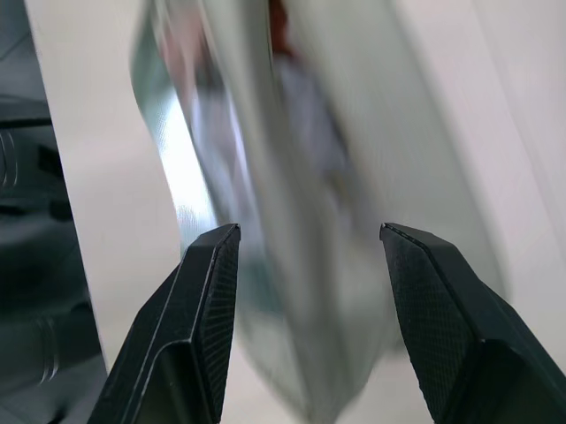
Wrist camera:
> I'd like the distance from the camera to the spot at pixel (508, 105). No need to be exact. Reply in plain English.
12 inches or so.
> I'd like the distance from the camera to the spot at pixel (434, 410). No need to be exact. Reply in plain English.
3 inches or so.
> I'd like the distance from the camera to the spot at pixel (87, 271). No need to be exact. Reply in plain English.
9 inches or so.
